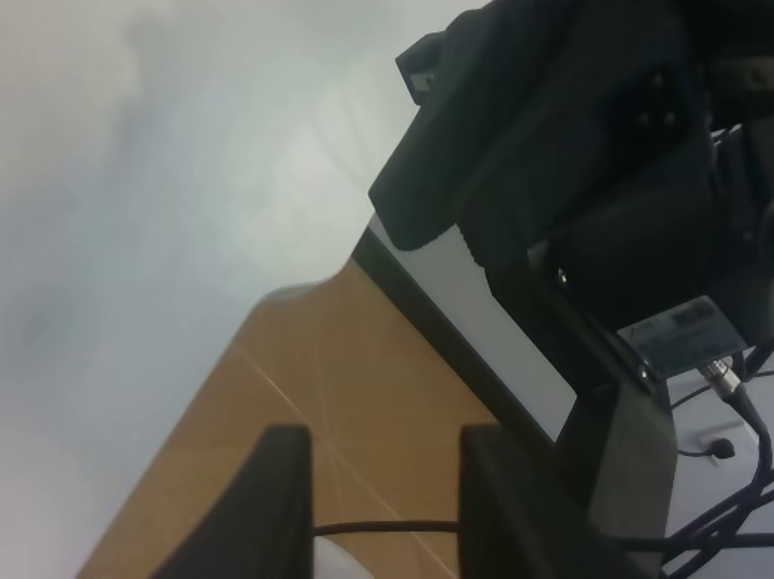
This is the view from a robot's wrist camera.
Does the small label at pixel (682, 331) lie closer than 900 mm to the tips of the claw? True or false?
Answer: true
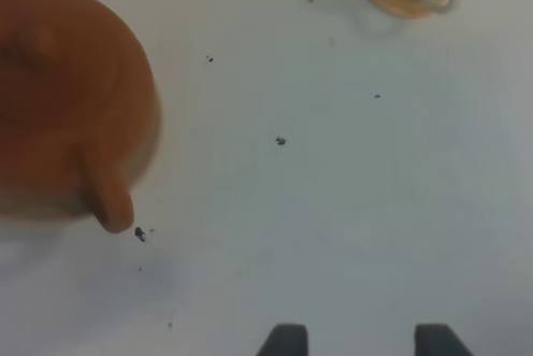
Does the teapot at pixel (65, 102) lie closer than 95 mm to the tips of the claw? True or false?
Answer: false
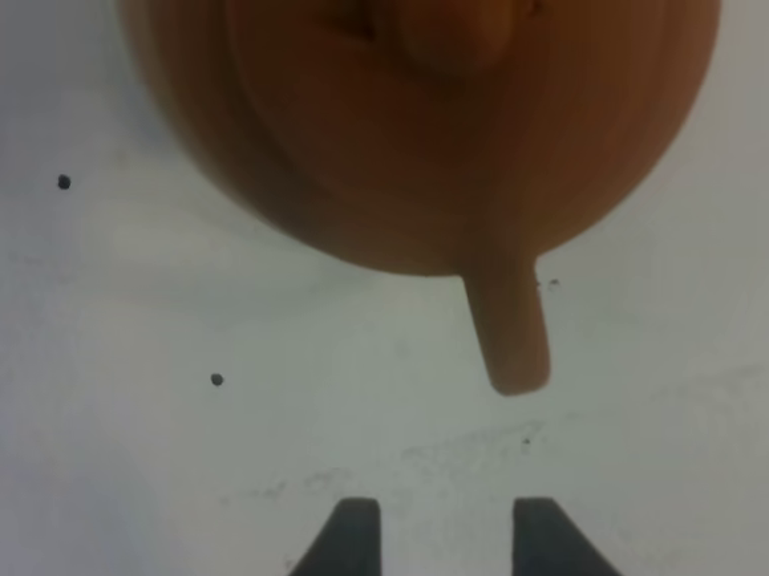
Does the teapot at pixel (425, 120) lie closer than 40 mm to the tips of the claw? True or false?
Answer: false
